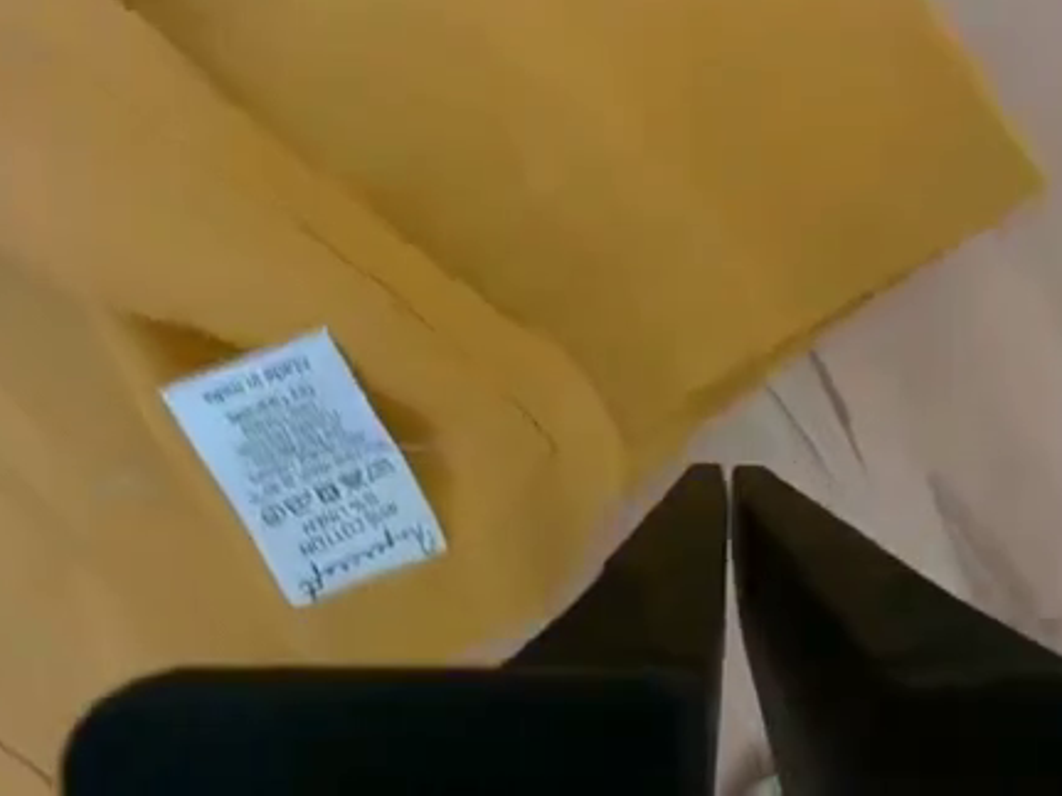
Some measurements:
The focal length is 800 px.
i need the depth for the white label at (304, 464)
[inches]
5.5 inches
To pick up the white label at (304, 464), how wide is it across, in inches?
1.2 inches
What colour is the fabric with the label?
Mustard yellow
Actual length of the white label at (304, 464), please. [inches]
1.8 inches
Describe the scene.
A mustard-yellow piece of fabric with a printed white care label lies folded on a pale, wrinkled surface. Dark gripper fingers reach in from the bottom of the view.
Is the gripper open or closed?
Closed, or very nearly so
